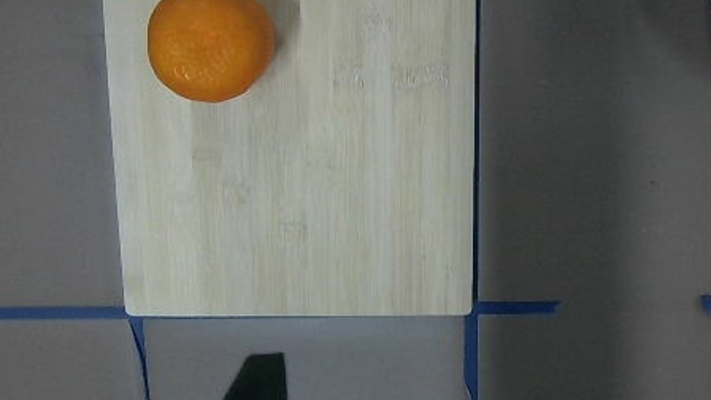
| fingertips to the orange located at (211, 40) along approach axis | 26 centimetres |
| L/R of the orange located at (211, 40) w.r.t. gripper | Left |
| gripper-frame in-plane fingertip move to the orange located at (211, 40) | 15 centimetres left and 7 centimetres up |
